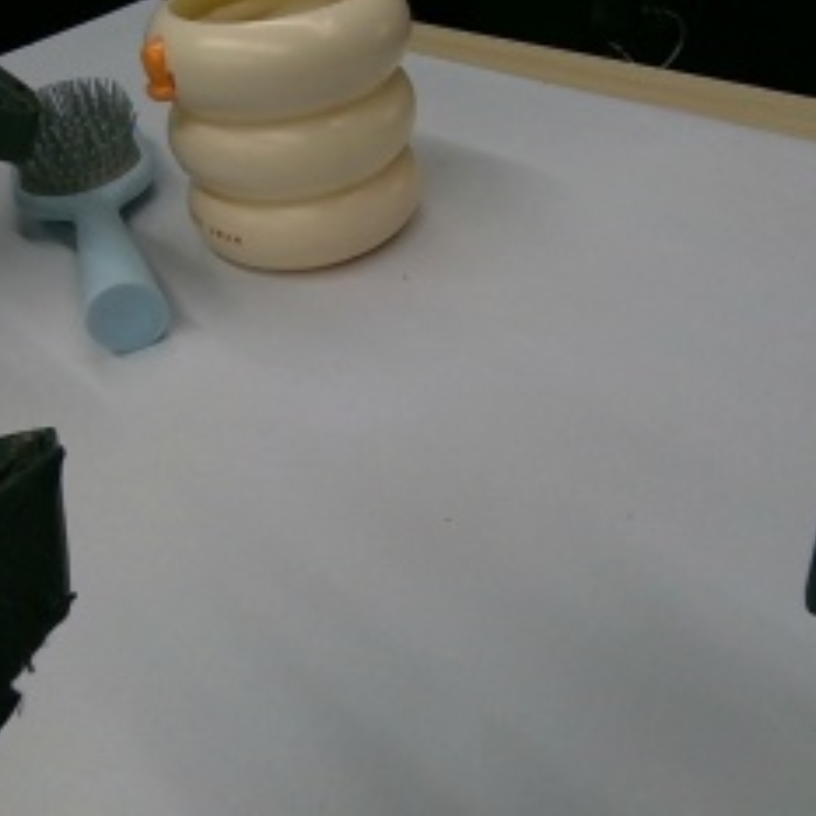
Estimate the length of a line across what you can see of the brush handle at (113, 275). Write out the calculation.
Real span ≈ 2.7 cm
Edge pixels: (84, 290), (144, 260)
Span in pixels = √((144 − 84)² + (290 − 260)²) = 67 px
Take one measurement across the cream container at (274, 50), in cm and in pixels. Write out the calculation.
Real span ≈ 9.5 cm
Edge pixels: (169, 126), (413, 115)
Span in pixels = √((413 − 169)² + (126 − 115)²) = 244 px
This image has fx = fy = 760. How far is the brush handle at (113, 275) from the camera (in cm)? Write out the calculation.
Depth = focal length × real span ÷ span in pixels = 760 × 2.7 ÷ 67 = 30.6 cm
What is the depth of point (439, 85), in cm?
45.0
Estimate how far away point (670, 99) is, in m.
0.447
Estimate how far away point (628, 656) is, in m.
0.184
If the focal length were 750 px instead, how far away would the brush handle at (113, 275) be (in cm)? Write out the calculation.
Depth = focal length × real span ÷ span in pixels = 750 × 2.7 ÷ 67 = 30.2 cm
